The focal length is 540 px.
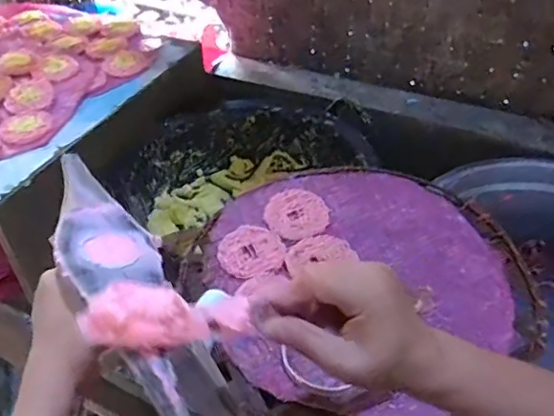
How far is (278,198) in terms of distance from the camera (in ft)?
2.34

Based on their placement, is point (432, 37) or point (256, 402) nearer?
point (256, 402)

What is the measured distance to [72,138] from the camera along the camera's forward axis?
78.4 centimetres

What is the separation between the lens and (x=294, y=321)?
1.104ft

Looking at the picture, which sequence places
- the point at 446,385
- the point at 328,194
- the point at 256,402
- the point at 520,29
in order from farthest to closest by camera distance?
the point at 520,29 > the point at 328,194 > the point at 256,402 > the point at 446,385

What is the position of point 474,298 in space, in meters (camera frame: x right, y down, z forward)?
(0.209, 0.097, 0.585)

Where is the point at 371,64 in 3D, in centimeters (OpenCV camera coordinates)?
(19.3, -29.7, 112.5)

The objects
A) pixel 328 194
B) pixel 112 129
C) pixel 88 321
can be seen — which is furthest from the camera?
pixel 112 129

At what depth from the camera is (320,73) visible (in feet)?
3.92

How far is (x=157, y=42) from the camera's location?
3.370ft

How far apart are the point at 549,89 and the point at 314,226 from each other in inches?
23.92

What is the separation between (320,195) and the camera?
0.71m

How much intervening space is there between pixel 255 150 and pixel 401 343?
0.75m

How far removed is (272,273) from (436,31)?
668mm

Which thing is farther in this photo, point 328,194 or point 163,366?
point 328,194

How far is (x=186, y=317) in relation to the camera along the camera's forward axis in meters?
0.29

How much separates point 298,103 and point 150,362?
759mm

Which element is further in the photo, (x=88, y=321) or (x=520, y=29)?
(x=520, y=29)

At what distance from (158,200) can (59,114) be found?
22.4cm

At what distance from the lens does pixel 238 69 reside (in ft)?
3.94

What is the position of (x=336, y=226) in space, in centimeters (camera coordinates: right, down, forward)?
(7.4, 2.3, 67.7)

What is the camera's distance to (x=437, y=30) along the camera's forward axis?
3.424 feet

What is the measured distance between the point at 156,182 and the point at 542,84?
28.50 inches
